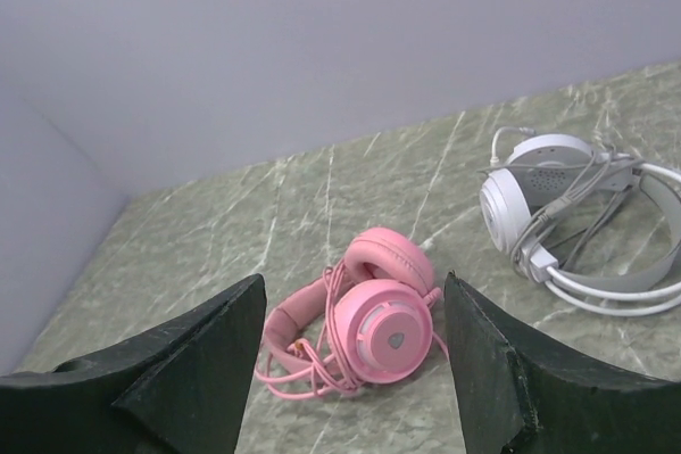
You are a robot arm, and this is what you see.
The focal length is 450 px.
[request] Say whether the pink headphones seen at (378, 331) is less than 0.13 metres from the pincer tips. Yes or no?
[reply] no
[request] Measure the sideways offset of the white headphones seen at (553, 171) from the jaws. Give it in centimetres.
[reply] 19.9 centimetres to the right
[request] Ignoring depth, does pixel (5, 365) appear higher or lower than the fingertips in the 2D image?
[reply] lower
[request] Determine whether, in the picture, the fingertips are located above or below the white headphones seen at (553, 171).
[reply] below
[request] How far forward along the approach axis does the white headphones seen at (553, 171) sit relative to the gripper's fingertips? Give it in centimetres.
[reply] approx. 27.1 centimetres
